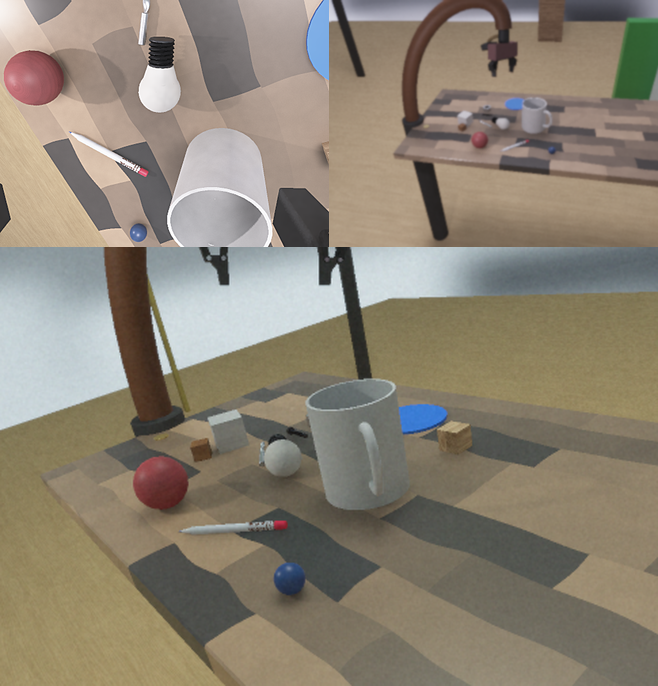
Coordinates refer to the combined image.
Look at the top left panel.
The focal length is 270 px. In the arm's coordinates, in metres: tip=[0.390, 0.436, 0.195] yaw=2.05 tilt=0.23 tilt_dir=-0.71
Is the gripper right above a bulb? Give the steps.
Bulb: at (160, 77)
Where the gripper would land: (201, 64)
Error right in the picture ≈ -0.036 m
Error up in the picture ≈ -0.005 m
Picture right, in the arm's axes = (cos(yaw), sin(yaw)) = (cos(2.05), sin(2.05)) = (-0.461, 0.887)
Picture up, in the arm's axes = (-sin(yaw), cos(yaw)) = (-0.887, -0.461)
Move = error right * picture right + error up * picture up = -0.036 * (-0.461, 0.887) + (-0.005) * (-0.887, -0.461) = (0.021, -0.030) m
Target = tip + move = (0.390, 0.436) + (0.021, -0.030) = (0.411, 0.406) m
Distance to move = sqrt(0.021^2 + (-0.030)^2) = 0.037 m
Lined up (within 0.02 m)? 0.037 >= 0.02, so no
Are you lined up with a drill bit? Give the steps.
Drill bit: at (144, 22)
Where the gripper would land: (201, 64)
Error right in the picture ≈ -0.060 m
Error up in the picture ≈ 0.041 m
Picture right, in the arm's axes = (cos(yaw), sin(yaw)) = (cos(2.05), sin(2.05)) = (-0.461, 0.887)
Picture up, in the arm's axes = (-sin(yaw), cos(yaw)) = (-0.887, -0.461)
Move = error right * picture right + error up * picture up = -0.060 * (-0.461, 0.887) + 0.041 * (-0.887, -0.461) = (-0.009, -0.072) m
Target = tip + move = (0.390, 0.436) + (-0.009, -0.072) = (0.381, 0.364) m
Distance to move = sqrt((-0.009)^2 + (-0.072)^2) = 0.073 m
Lined up (within 0.02 m)? 0.073 >= 0.02, so no
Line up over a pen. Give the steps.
Pen: at (110, 153)
Where the gripper would land: (201, 64)
Error right in the picture ≈ -0.112 m
Error up in the picture ≈ -0.124 m
Picture right, in the arm's axes = (cos(yaw), sin(yaw)) = (cos(2.05), sin(2.05)) = (-0.461, 0.887)
Picture up, in the arm's axes = (-sin(yaw), cos(yaw)) = (-0.887, -0.461)
Move = error right * picture right + error up * picture up = -0.112 * (-0.461, 0.887) + (-0.124) * (-0.887, -0.461) = (0.162, -0.042) m
Target = tip + move = (0.390, 0.436) + (0.162, -0.042) = (0.552, 0.394) m
Distance to move = sqrt(0.162^2 + (-0.042)^2) = 0.167 m
Lined up to begin with (within 0.02 m)? 0.167 >= 0.02, so no
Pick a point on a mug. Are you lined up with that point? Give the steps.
Mug: at (219, 209)
Where the gripper would land: (201, 64)
Error right in the picture ≈ 0.035 m
Error up in the picture ≈ -0.160 m
Picture right, in the arm's axes = (cos(yaw), sin(yaw)) = (cos(2.05), sin(2.05)) = (-0.461, 0.887)
Picture up, in the arm's axes = (-sin(yaw), cos(yaw)) = (-0.887, -0.461)
Move = error right * picture right + error up * picture up = 0.035 * (-0.461, 0.887) + (-0.160) * (-0.887, -0.461) = (0.126, 0.105) m
Target = tip + move = (0.390, 0.436) + (0.126, 0.105) = (0.516, 0.541) m
Distance to move = sqrt(0.126^2 + 0.105^2) = 0.164 m
Lined up (within 0.02 m)? 0.164 >= 0.02, so no
